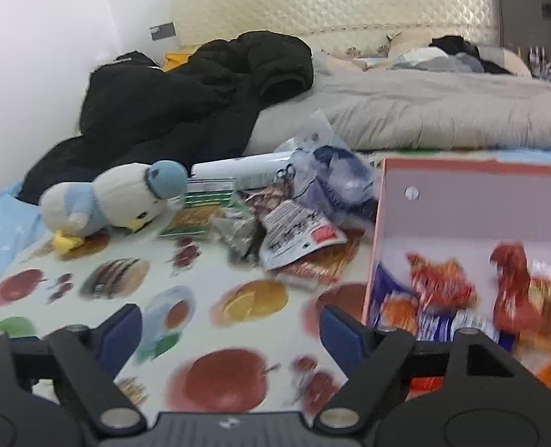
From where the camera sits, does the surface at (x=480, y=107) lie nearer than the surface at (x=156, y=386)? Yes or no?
no
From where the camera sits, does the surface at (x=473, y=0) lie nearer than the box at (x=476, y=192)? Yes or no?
no
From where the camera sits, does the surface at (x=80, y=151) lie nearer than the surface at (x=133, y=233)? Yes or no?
no
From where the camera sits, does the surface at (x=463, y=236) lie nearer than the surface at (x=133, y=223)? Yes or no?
yes
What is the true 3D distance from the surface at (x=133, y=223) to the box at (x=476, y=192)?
The distance is about 51.5 cm.
